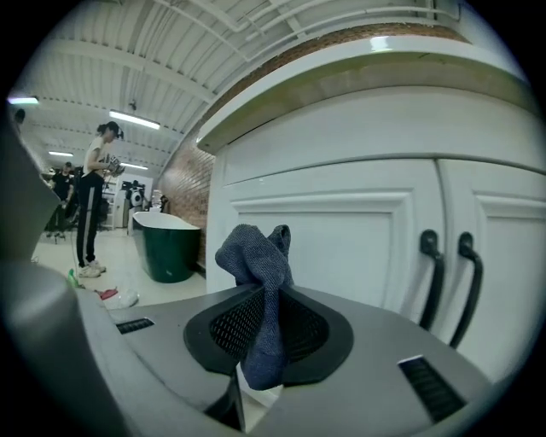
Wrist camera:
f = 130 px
viewer distance to point (297, 131) - 6.4 inches.
point (204, 170) camera range - 58.3 inches.
point (334, 267) depth - 5.0 inches.
point (340, 275)–point (372, 259) distance - 1.5 inches.
farther-by point (337, 262) vs point (372, 259) - 0.8 inches.
estimated depth of point (354, 176) - 4.7 inches.
point (340, 275) camera distance - 4.8 inches.
